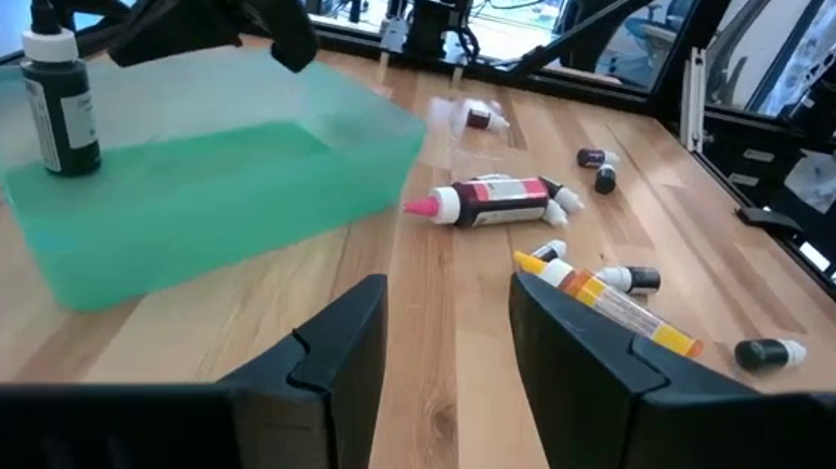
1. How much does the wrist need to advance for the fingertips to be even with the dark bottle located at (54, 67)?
approximately 214 millimeters
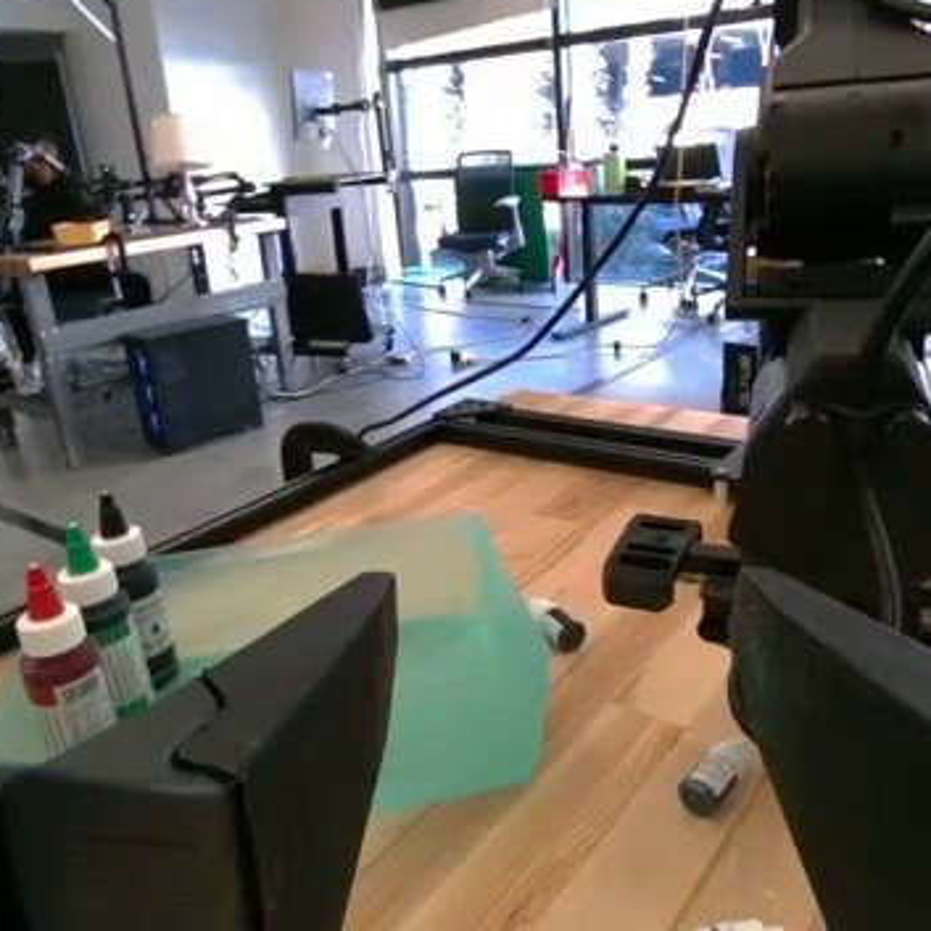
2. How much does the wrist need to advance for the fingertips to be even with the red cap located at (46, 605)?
approximately 244 millimeters
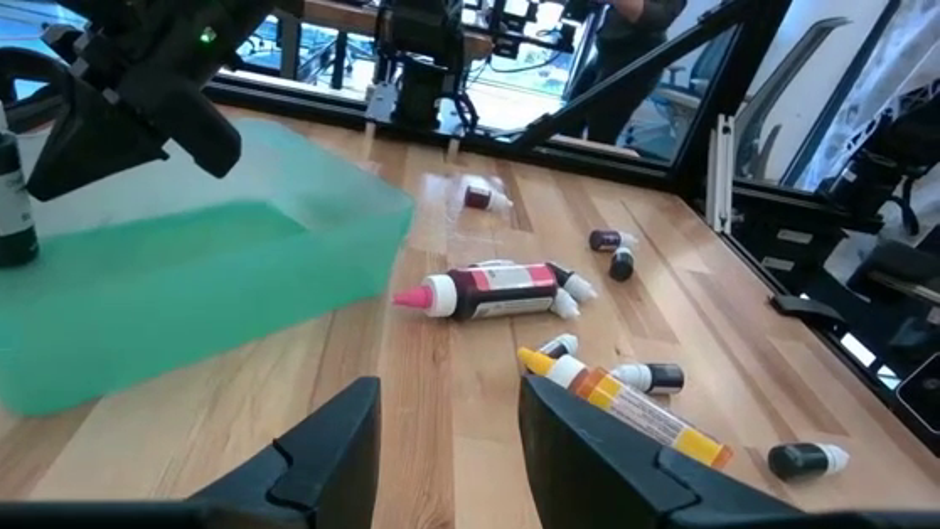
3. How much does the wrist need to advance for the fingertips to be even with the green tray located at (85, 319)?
approximately 118 millimeters
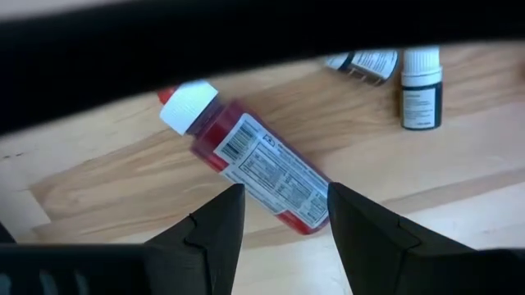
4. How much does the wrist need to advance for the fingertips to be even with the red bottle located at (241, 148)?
approximately 20 millimeters
